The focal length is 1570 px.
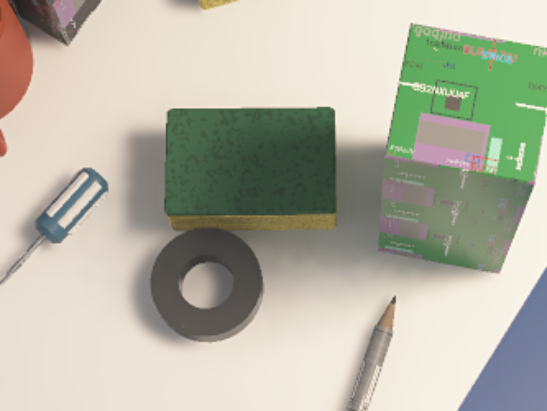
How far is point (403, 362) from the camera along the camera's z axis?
36.07 inches

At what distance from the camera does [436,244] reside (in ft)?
2.920

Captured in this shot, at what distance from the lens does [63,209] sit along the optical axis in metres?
0.929

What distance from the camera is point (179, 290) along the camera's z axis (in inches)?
36.04

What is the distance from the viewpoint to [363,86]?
37.91 inches

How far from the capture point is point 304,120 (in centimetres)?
91.6

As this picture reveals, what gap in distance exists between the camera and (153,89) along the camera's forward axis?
3.179 ft

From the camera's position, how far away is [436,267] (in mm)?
930

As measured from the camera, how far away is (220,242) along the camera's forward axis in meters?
0.921
